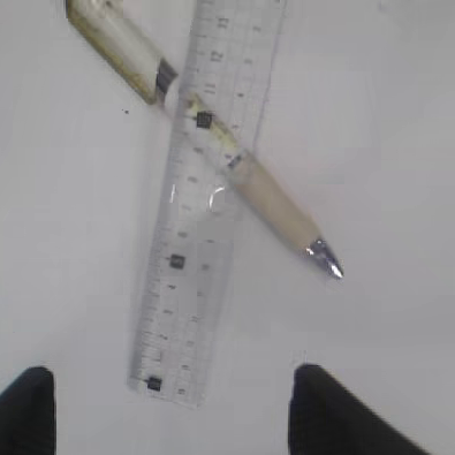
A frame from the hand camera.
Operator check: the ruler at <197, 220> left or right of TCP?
From what I can see, right.

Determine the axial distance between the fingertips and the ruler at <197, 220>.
The ruler at <197, 220>: 3.8 inches.

